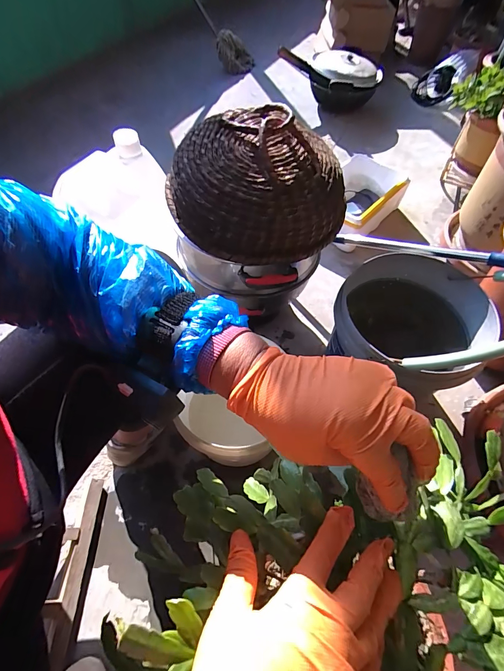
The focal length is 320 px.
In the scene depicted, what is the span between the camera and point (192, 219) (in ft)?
1.666

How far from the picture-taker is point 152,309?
25.3 centimetres

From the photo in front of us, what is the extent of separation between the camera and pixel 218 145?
19.23 inches

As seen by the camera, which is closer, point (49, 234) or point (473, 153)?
point (49, 234)

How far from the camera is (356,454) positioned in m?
0.208

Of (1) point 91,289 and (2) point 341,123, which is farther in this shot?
(2) point 341,123

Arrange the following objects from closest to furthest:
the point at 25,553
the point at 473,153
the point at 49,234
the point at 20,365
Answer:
the point at 49,234 → the point at 25,553 → the point at 20,365 → the point at 473,153

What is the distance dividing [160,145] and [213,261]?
3.160ft

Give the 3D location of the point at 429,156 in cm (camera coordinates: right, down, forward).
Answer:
(69.4, -70.1, 125.6)

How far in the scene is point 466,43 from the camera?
5.034 feet

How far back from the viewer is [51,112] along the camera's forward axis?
54.23 inches

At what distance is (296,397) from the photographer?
219 mm

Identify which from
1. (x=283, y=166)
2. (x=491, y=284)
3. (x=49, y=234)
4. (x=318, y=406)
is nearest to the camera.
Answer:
(x=318, y=406)

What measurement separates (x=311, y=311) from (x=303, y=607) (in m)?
0.722

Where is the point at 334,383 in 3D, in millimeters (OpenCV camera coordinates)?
(56, 33, 221)

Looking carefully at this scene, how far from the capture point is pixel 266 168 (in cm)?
45.8

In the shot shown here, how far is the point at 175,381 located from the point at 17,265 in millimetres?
136

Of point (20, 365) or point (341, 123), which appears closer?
point (20, 365)

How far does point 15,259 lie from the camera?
0.724 feet

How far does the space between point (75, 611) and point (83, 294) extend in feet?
1.854

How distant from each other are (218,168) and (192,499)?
0.437m

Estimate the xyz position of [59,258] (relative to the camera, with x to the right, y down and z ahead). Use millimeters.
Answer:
(-145, -58, 243)

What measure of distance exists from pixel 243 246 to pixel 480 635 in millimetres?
479
